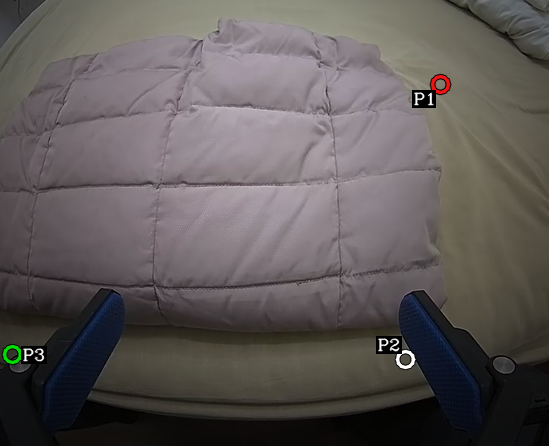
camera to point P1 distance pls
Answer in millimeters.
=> 427 millimetres
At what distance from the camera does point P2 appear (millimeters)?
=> 265 millimetres
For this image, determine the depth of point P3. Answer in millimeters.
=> 255 millimetres
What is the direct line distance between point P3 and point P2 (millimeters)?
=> 393 millimetres
